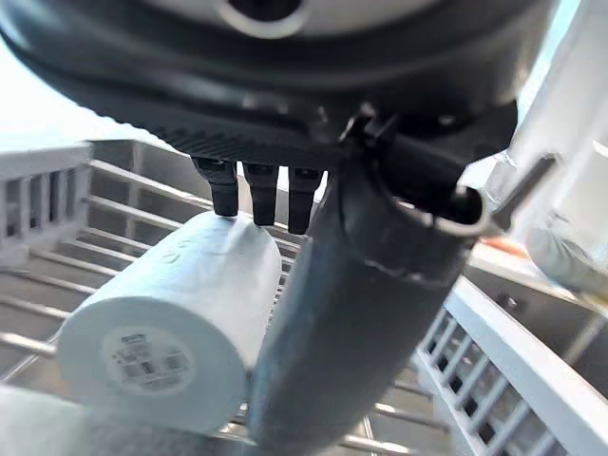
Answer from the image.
camera range to pixel 119,439 = 9.5 cm
measured depth of pixel 134,302 = 7.6 cm
range to pixel 278,116 = 5.3 cm
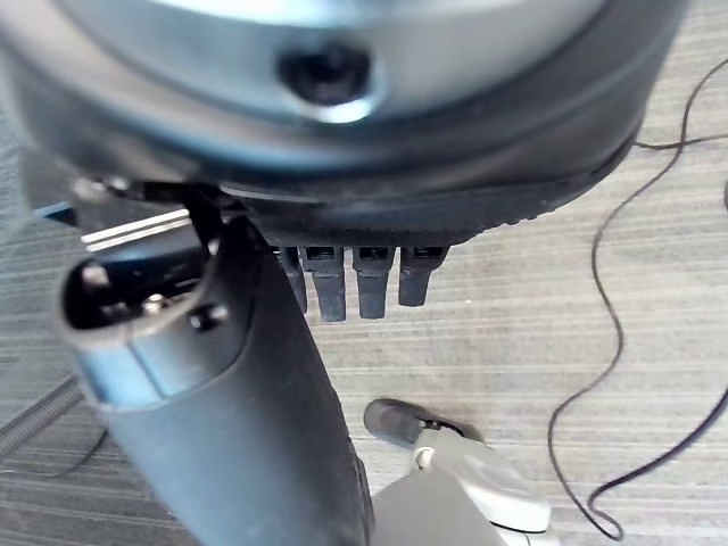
camera range to pixel 363,280 = 16.2 cm
measured depth of pixel 689,302 = 49.6 cm
range to pixel 689,272 = 50.1 cm
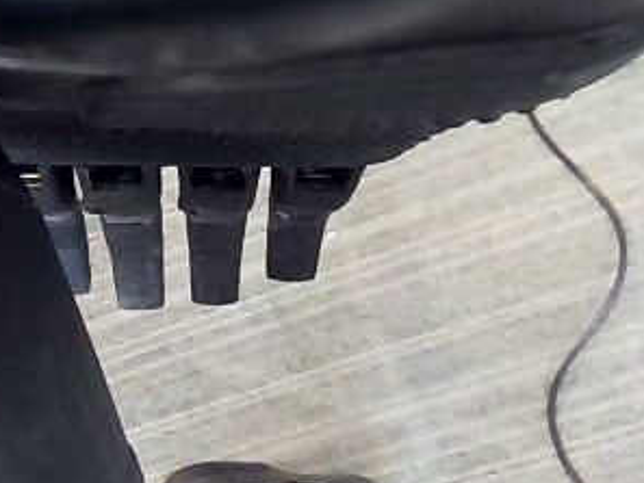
camera range to pixel 447,475 = 55.0 cm
measured depth of pixel 198,200 = 13.4 cm
range to pixel 3,206 = 6.1 cm
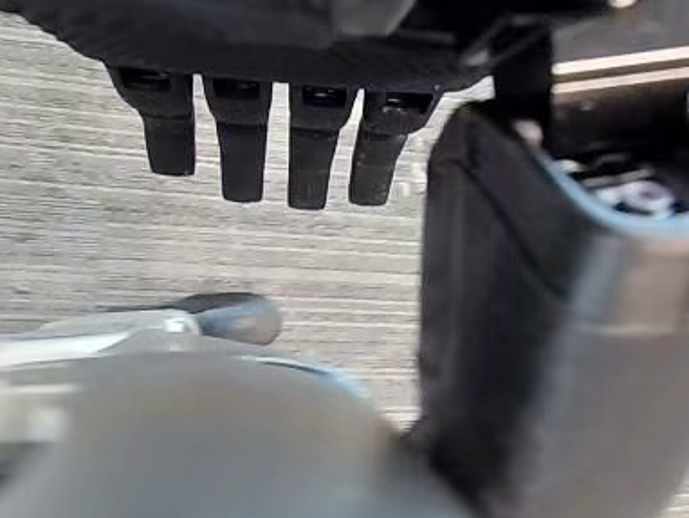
camera range to pixel 145,432 = 6.9 cm
measured depth of pixel 123,271 = 53.5 cm
range to pixel 27,313 = 52.2 cm
